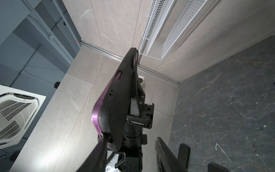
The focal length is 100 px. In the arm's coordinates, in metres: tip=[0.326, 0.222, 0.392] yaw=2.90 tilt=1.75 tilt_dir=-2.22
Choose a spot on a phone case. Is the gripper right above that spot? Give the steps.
Phone case: pixel (119, 92)
Where the gripper would land: (130, 141)
Gap right in the image ≈ 0.034 m (measured parallel to the ground, though from here the point appears left of the landing spot)
Gap up in the image ≈ 0.016 m
Image right, in the arm's axes = (cos(yaw), sin(yaw)) = (cos(2.90), sin(2.90)) = (-0.971, 0.239)
Image up, in the arm's axes = (-sin(yaw), cos(yaw)) = (-0.239, -0.971)
Move = gap right × image right + gap up × image up = 0.034 × (-0.971, 0.239) + 0.016 × (-0.239, -0.971) = (-0.037, -0.007) m
Goal = tip + move = (0.326, 0.222) + (-0.037, -0.007) = (0.289, 0.215) m
Length of the move = √((-0.037)² + (-0.007)²) = 0.038 m
Lined up (within 0.02 m)? 0.038 ≥ 0.02, so no
